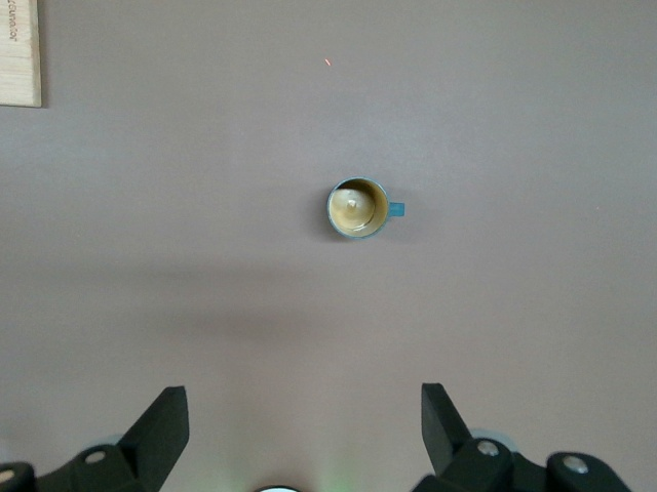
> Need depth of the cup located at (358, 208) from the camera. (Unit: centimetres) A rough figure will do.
It's about 61 cm away.
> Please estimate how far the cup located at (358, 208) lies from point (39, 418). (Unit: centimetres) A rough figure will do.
Around 62 cm, point to point.
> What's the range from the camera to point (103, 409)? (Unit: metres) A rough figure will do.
Estimated at 0.64 m.
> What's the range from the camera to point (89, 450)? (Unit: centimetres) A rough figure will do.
10 cm, roughly.
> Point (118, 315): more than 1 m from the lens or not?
No.
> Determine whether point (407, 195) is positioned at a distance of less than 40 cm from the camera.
No.
